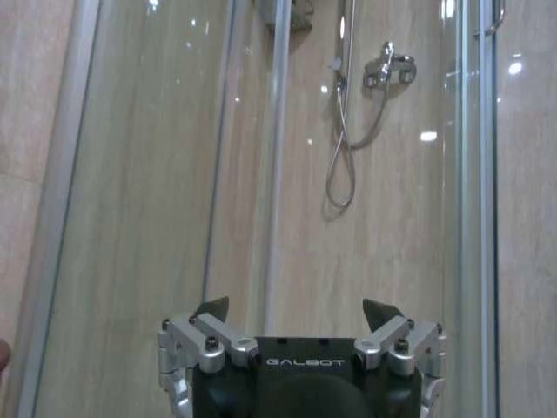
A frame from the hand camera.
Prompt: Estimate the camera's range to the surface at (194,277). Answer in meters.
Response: The depth is 0.910m.

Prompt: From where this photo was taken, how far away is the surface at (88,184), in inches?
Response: That's 22.3in.

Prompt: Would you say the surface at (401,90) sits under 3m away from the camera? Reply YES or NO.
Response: YES

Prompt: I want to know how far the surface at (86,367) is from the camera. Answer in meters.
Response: 0.547m, roughly.

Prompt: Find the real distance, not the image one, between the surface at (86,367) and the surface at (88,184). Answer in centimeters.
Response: approx 26.9cm

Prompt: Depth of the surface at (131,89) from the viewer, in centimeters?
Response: It's about 59.4cm away.

